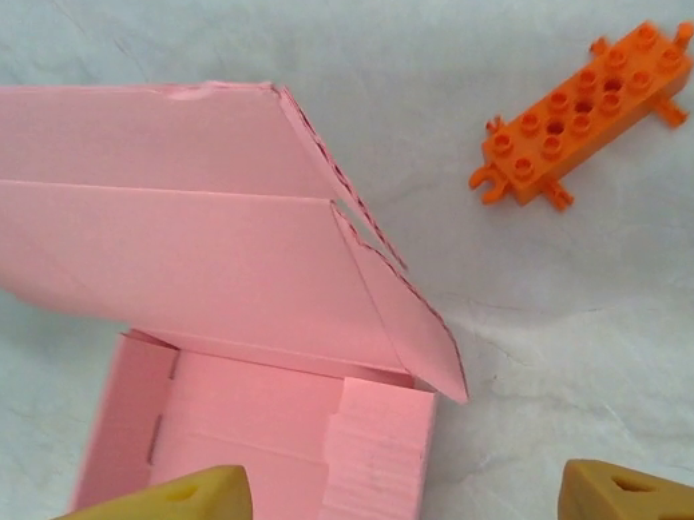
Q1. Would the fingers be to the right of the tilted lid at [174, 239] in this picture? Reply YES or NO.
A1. YES

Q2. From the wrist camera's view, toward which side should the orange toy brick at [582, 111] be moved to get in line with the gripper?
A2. left

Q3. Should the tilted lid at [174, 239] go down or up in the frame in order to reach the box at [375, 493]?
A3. down

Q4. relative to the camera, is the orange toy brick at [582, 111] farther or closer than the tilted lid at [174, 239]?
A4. farther

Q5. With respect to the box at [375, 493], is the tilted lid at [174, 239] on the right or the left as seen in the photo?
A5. left

